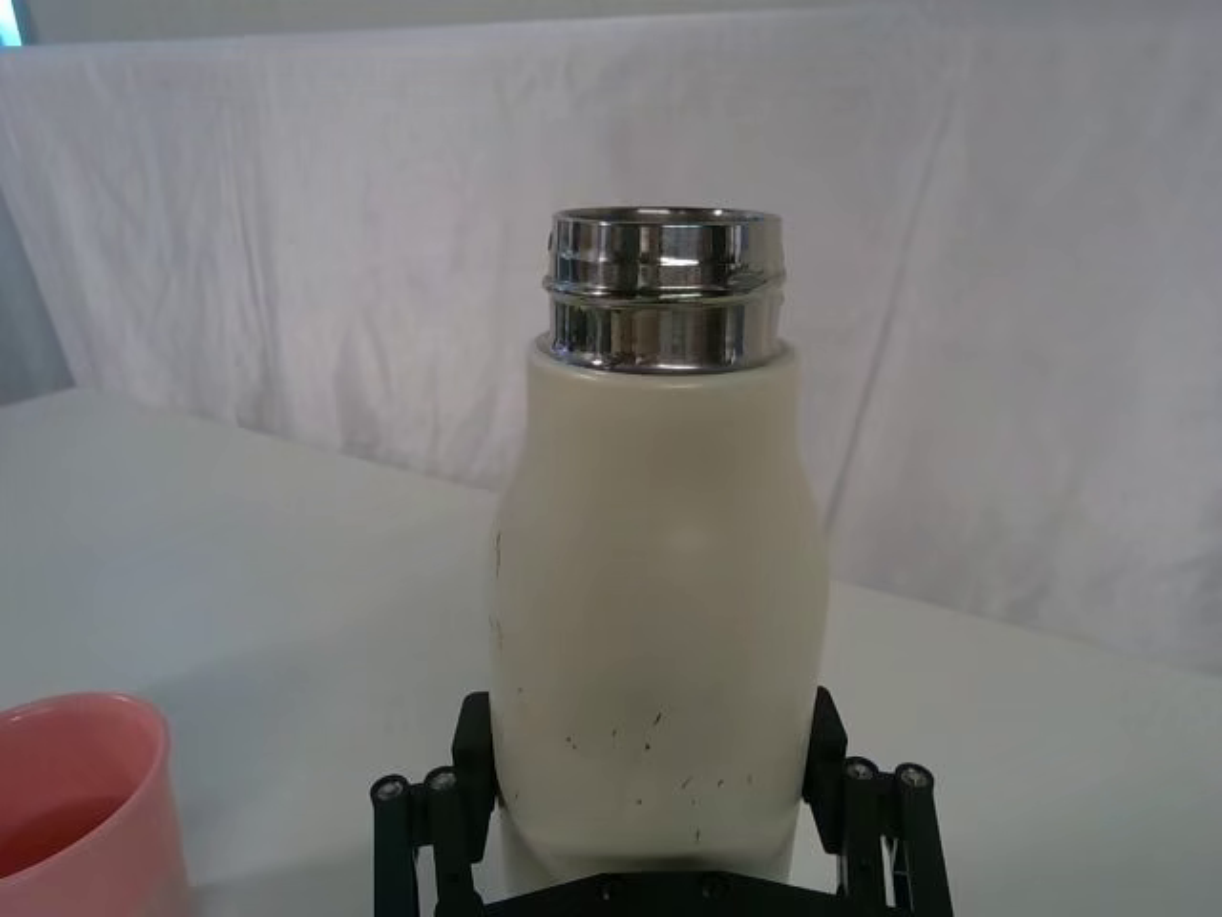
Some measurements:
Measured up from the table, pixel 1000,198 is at 215 mm.
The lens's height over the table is 235 mm.
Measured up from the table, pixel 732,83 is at 271 mm.
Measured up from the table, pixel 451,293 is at 129 mm.
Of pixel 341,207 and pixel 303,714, pixel 341,207 is higher.
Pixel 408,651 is 0 mm above the table.
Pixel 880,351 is 126 mm above the table.
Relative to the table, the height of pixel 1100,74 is 273 mm.
